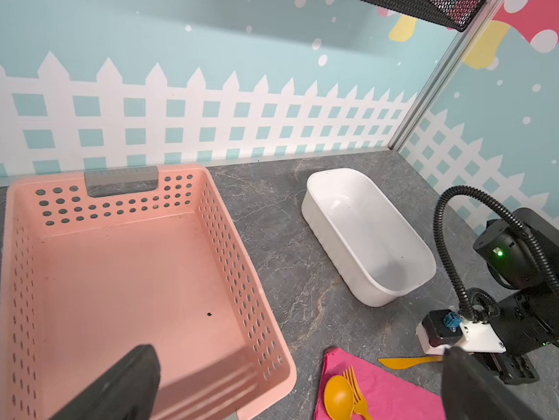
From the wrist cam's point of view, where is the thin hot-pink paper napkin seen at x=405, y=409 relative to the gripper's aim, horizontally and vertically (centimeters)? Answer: right: 14.2 and down: 30.7
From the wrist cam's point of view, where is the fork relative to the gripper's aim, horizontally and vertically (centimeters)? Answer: right: 8.1 and down: 28.5
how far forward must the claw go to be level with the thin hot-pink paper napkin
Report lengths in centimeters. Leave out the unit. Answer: 15.6
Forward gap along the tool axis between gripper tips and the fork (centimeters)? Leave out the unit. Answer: 14.4
